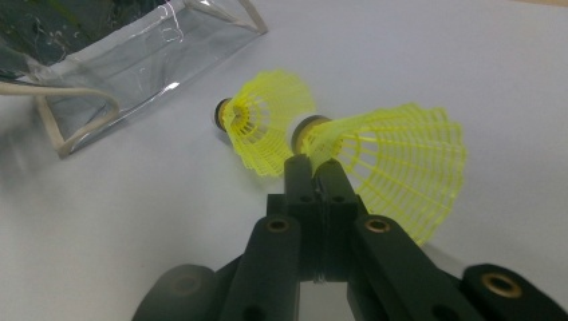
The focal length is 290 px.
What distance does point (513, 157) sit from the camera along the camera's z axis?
6.32 inches

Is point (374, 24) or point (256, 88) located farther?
point (374, 24)

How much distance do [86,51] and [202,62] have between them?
24.2 centimetres

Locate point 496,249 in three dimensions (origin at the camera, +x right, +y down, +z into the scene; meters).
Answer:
(0.099, 0.042, 0.134)

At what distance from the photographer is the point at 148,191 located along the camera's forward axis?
0.705 feet

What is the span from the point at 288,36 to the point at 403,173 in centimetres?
22.5

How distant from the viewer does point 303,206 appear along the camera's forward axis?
0.251 ft

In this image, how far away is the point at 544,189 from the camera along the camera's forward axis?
0.146 metres

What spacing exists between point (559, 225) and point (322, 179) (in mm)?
126

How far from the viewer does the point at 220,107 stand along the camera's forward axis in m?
0.214

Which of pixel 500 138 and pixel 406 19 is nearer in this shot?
pixel 500 138

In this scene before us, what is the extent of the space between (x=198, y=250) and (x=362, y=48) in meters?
0.215

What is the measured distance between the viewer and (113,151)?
25.8 cm

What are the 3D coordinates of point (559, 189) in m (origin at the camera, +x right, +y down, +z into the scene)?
(0.137, 0.015, 0.144)

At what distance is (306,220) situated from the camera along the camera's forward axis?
7.7 cm

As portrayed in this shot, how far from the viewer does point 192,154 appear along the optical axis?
0.229 m
